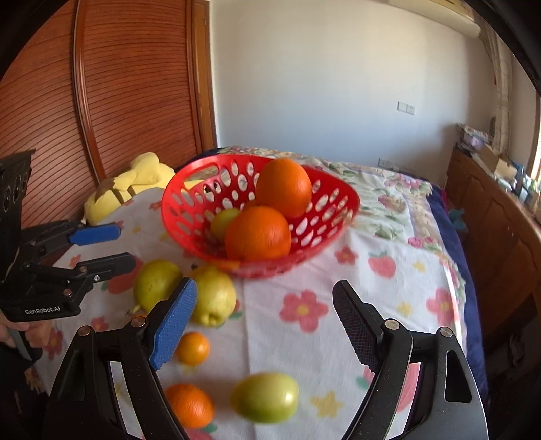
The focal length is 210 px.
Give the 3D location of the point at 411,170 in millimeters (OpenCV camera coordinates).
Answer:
(1428, -519, 1623)

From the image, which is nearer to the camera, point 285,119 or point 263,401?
point 263,401

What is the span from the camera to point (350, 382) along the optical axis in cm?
14.8

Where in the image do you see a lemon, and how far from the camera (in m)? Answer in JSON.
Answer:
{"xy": [215, 294], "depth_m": 0.180}

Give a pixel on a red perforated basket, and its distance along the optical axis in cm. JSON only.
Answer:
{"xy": [189, 217], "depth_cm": 27.5}

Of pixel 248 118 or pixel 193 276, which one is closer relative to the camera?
pixel 193 276

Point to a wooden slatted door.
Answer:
(101, 85)

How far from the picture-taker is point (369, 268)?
26.4 cm

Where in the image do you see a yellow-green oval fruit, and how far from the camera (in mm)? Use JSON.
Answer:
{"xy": [154, 284], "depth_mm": 190}

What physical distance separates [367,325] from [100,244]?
0.420 meters

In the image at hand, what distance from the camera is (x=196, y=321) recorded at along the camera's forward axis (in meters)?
0.178

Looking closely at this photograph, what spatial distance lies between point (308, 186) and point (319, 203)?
0.040 metres

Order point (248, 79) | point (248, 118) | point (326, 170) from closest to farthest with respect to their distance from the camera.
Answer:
point (326, 170), point (248, 79), point (248, 118)

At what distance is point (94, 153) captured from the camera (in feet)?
1.944

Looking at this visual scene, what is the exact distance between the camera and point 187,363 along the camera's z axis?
0.511 feet

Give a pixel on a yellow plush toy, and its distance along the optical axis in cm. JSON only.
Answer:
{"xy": [135, 183], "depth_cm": 61.3}

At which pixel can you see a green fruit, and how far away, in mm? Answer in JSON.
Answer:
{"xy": [265, 397], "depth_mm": 114}

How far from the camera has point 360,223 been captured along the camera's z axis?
0.767 meters

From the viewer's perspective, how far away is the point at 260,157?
34.0 centimetres

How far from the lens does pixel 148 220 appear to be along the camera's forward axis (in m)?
0.359

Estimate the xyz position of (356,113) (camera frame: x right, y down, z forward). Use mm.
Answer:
(820, -990, 1561)

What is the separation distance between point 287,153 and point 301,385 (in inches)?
52.66

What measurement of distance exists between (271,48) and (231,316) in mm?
2131
